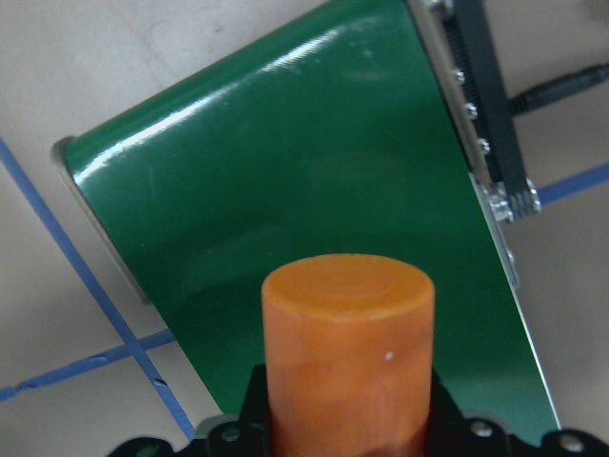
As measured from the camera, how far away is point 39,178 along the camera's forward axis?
267mm

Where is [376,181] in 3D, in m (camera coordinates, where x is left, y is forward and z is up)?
(-0.027, 0.174, 0.019)

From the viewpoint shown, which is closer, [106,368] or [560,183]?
[560,183]

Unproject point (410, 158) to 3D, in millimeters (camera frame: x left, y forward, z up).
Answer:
(-40, 170, 28)

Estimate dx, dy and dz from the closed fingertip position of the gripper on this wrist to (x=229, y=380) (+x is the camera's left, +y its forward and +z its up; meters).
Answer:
(0.049, 0.051, -0.014)

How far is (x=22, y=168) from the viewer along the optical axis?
266mm

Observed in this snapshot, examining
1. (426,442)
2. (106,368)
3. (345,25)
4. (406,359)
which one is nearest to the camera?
(406,359)

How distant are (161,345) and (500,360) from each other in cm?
21.5

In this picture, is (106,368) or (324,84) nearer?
(324,84)

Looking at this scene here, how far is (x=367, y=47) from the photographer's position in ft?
0.516

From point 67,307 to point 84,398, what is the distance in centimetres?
7.8

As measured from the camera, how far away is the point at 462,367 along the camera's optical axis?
19.9cm

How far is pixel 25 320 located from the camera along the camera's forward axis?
0.306 meters

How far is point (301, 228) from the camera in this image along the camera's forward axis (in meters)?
0.183

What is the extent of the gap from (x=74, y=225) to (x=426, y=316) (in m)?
0.242

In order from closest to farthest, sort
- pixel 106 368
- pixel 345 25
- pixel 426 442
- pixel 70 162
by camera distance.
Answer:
pixel 426 442 < pixel 345 25 < pixel 70 162 < pixel 106 368

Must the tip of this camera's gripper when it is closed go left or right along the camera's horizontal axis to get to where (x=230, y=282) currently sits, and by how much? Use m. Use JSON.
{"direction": "left", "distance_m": 0.046}

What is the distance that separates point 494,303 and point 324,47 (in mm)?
125

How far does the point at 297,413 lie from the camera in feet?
0.365

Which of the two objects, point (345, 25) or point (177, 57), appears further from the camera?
point (177, 57)

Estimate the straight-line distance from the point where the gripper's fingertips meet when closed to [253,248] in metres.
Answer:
0.067

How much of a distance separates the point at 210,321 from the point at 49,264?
152 mm

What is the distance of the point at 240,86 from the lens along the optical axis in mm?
166

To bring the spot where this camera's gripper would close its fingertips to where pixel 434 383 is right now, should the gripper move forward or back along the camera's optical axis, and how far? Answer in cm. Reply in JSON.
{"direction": "back", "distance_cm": 2.2}

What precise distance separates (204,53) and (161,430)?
26.7 centimetres

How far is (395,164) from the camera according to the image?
0.560 feet

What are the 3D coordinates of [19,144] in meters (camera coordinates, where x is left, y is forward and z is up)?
(0.170, 0.261, 0.051)
